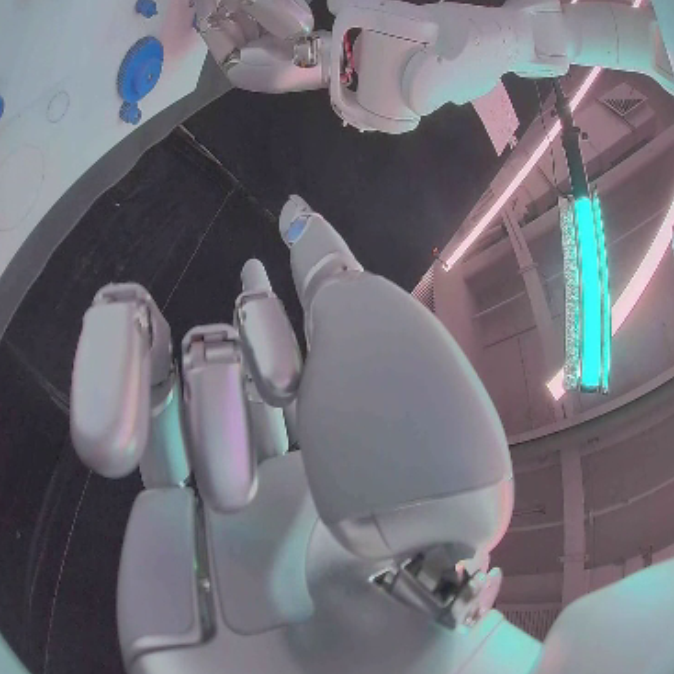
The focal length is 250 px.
Query: Find the distance between pixel [155, 79] and the camera. No need to be exact.
Result: Approx. 0.16m.
Query: Okay, how far behind pixel [202, 265] does pixel [371, 193] sit? No need to be exact.
Result: Approx. 0.23m.
Query: Report the depth value at pixel [509, 353]. No need to be exact.
Result: Approx. 2.52m.
Query: Looking at this photo, what's the depth of pixel [263, 107]? No need to be exact.
Result: Approx. 0.75m.
